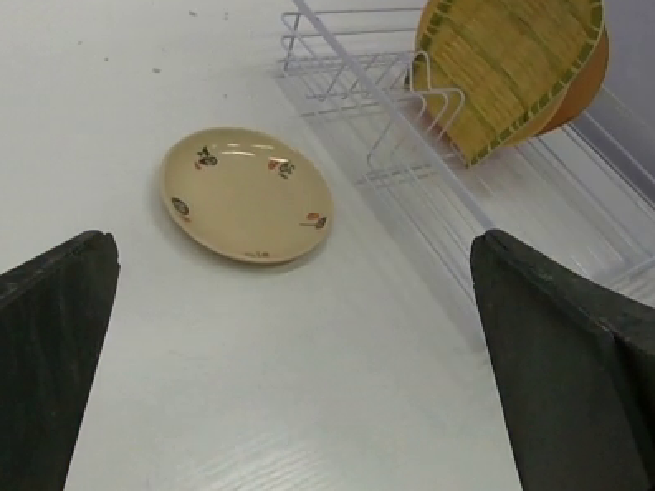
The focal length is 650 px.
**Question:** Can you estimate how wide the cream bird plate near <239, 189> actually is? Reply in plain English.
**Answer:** The estimated width of the cream bird plate near <239, 189> is 14.9cm.

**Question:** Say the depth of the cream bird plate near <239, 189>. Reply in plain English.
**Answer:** The z-distance from the camera to the cream bird plate near <239, 189> is 56.2cm.

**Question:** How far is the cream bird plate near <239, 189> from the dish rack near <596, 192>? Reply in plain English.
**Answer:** The cream bird plate near <239, 189> and the dish rack near <596, 192> sit about 44.4cm from each other.

